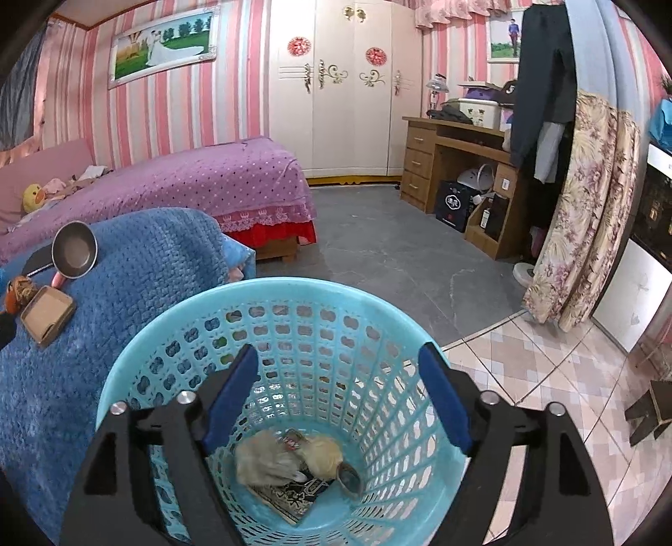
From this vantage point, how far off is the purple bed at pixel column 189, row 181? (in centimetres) 84 centimetres
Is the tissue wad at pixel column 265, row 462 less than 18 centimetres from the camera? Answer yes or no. no
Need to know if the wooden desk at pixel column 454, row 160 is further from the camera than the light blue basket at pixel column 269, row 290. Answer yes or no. yes
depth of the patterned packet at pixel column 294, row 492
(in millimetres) 235 millimetres
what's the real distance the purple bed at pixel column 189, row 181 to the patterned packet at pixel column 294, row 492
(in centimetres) 102 centimetres
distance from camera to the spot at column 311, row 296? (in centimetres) 24 centimetres
